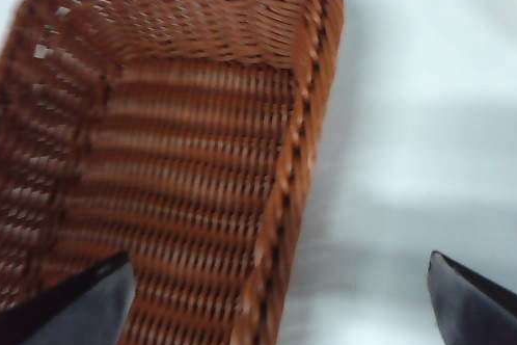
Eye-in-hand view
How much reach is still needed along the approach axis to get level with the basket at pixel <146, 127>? Approx. 18 cm.
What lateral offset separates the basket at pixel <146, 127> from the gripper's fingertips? 8 cm to the left or so.
